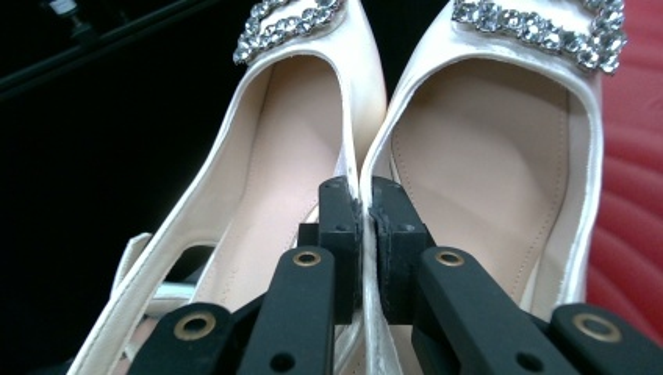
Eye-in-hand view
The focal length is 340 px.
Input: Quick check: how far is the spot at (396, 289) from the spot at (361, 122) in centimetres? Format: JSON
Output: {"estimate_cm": 7.3}
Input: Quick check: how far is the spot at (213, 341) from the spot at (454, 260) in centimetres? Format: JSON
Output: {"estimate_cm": 4.9}
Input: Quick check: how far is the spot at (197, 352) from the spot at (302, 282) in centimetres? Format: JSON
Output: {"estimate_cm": 2.0}
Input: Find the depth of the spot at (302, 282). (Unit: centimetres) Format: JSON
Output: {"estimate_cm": 6.3}
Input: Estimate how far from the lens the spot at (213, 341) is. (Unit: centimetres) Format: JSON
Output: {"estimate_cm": 5.3}
